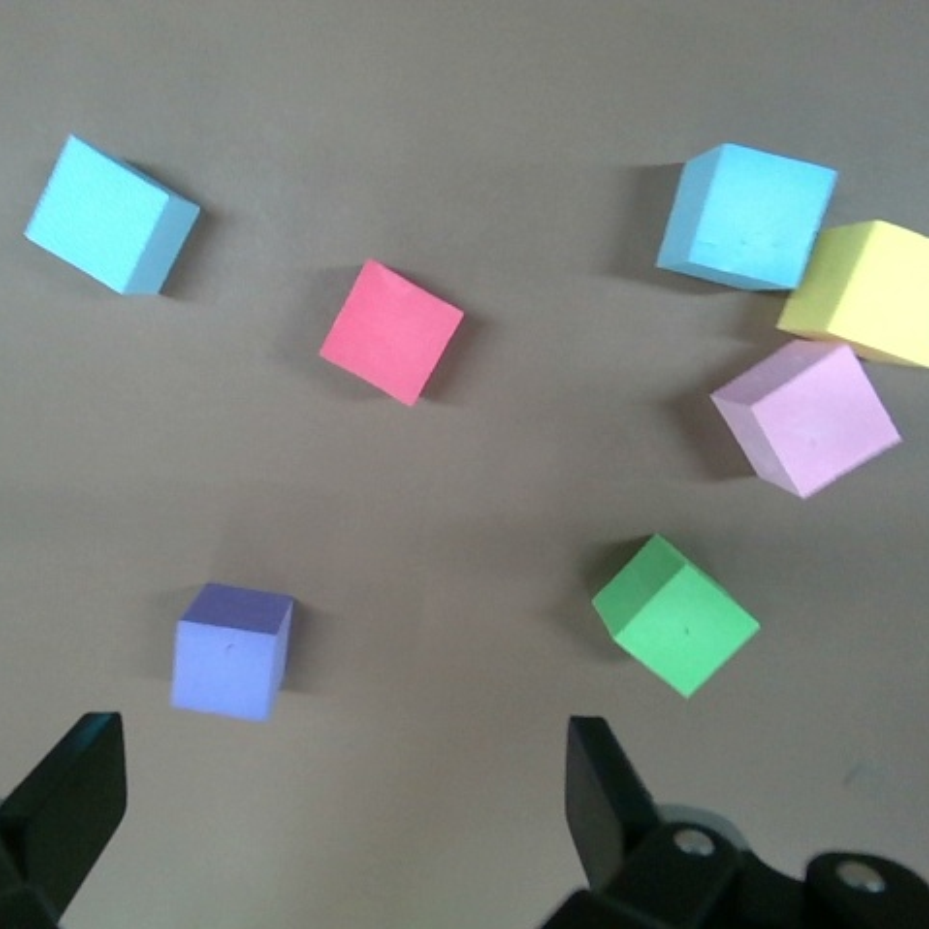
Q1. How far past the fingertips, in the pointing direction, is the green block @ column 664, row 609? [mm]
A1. ~269 millimeters

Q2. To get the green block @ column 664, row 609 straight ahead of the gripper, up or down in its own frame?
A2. down

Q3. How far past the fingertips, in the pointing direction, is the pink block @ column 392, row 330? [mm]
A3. ~252 millimeters

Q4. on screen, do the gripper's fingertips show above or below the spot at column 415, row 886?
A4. above

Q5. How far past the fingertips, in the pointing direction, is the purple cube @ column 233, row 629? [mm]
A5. ~284 millimeters

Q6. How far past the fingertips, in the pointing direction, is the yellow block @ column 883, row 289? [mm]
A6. ~239 millimeters

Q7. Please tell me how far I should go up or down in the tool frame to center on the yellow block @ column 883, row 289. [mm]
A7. 138 millimeters up

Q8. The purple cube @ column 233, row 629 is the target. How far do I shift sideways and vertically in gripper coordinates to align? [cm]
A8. 8.6 centimeters to the left and 5.7 centimeters down

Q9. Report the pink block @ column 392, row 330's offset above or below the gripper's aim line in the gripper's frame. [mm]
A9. 118 millimeters up

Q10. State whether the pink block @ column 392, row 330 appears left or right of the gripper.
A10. right

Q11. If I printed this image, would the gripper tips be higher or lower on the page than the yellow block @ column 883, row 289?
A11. lower

